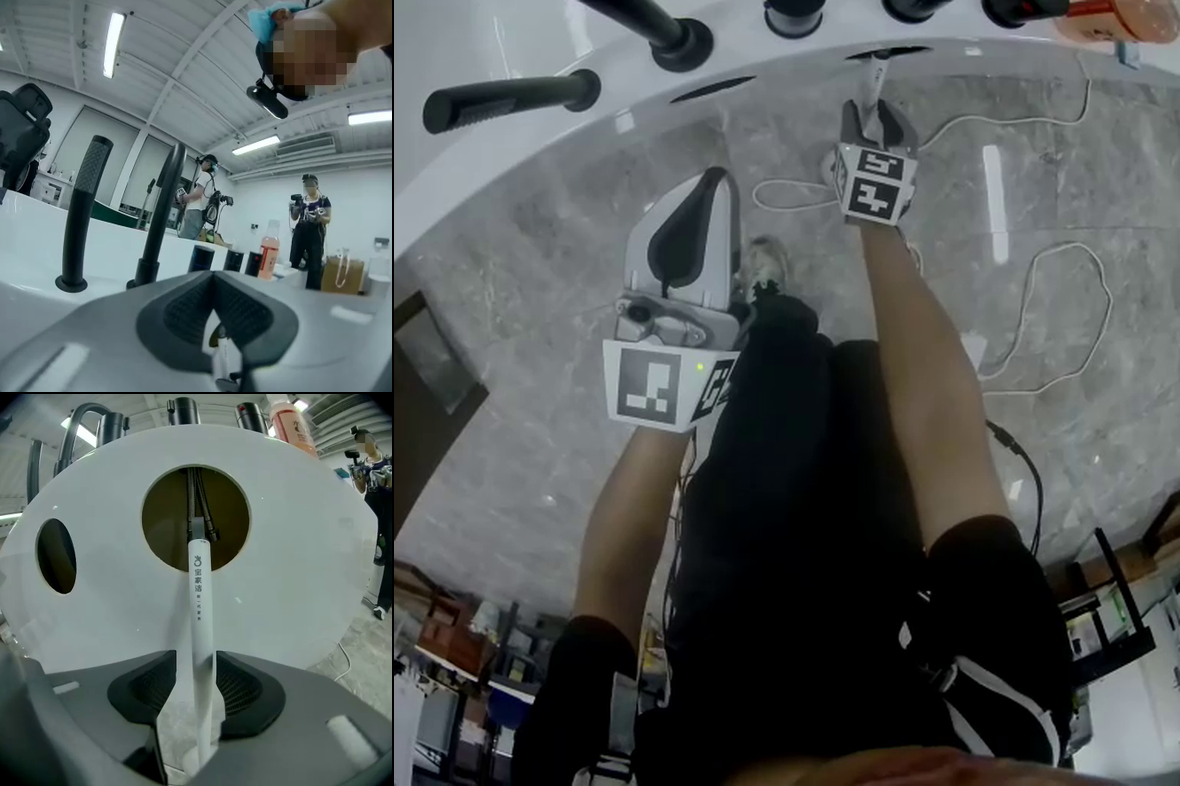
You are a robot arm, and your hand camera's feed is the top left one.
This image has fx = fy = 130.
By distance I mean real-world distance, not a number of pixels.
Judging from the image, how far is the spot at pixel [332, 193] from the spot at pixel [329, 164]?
Roughly 0.64 m

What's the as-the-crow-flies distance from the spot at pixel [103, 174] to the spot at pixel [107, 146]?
Roughly 3.23 m

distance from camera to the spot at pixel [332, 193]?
Roughly 1.99 m

